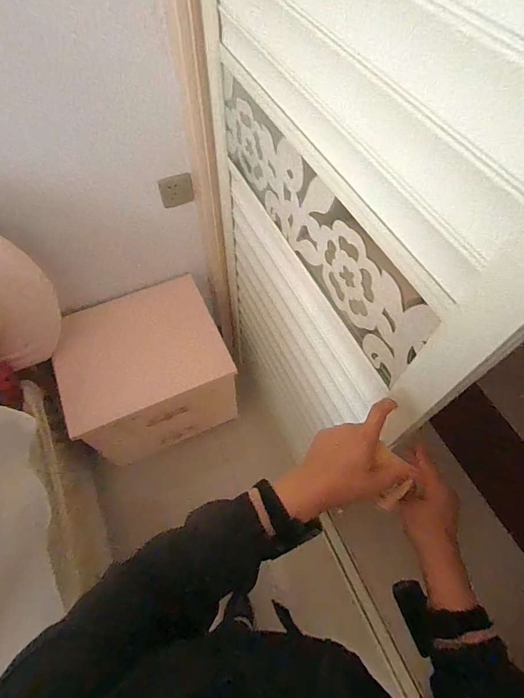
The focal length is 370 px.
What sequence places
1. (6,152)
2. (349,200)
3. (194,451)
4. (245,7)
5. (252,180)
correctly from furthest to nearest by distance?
(194,451) > (6,152) > (252,180) > (245,7) > (349,200)

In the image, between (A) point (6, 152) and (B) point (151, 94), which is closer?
(A) point (6, 152)

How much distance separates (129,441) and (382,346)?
0.932 meters

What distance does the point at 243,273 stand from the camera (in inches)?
41.82

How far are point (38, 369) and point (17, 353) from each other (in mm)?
73

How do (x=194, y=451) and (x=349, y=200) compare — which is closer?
(x=349, y=200)

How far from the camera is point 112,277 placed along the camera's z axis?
1200mm

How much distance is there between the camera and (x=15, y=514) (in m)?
0.644

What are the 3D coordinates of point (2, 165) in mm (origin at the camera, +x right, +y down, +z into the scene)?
(-570, -403, 813)

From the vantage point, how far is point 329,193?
0.478m

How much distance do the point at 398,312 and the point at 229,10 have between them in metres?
0.525

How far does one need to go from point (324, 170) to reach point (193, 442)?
1.151 meters

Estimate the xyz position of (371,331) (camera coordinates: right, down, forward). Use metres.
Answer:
(0.150, -0.023, 0.512)

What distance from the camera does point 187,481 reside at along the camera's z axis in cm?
139.6

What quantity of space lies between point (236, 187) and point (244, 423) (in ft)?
2.975

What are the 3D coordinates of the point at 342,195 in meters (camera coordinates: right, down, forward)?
(0.098, -0.187, 0.453)

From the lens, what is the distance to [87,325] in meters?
1.198

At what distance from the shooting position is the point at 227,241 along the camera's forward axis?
3.478 feet

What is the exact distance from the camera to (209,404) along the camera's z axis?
1.326 m

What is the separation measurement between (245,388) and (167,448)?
1.170 ft

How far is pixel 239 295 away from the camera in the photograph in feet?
3.997

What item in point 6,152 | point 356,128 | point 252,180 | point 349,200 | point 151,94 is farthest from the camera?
point 151,94

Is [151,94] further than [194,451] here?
No
